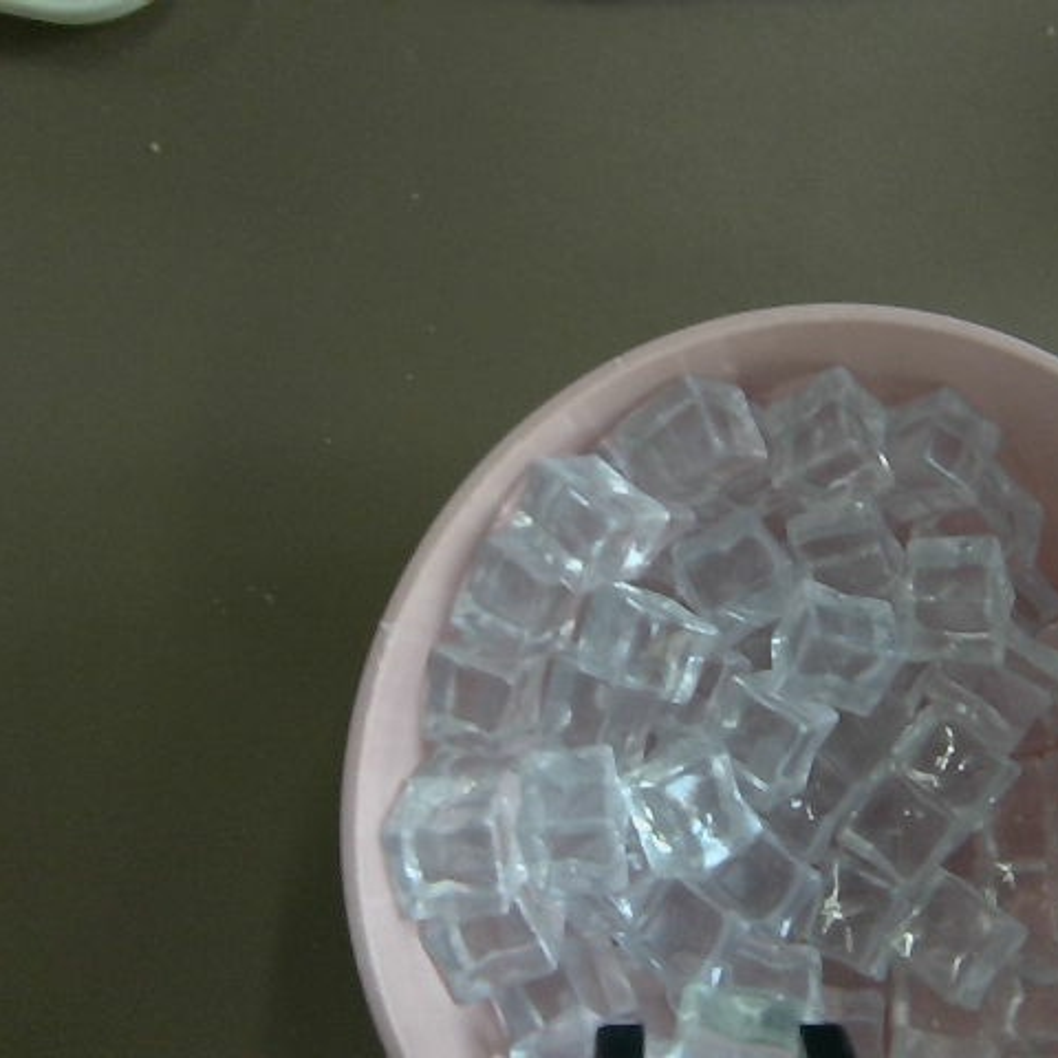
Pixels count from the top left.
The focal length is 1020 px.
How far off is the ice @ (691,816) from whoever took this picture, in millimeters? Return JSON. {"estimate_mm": 231}
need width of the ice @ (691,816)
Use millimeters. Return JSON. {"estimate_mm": 25}
